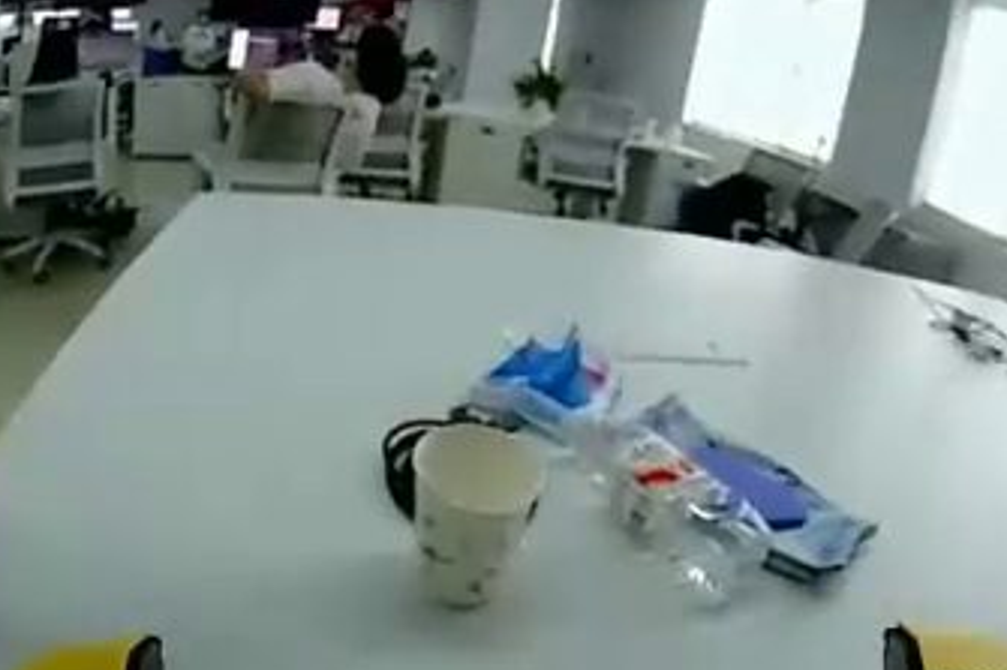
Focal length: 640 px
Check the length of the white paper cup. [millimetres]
97
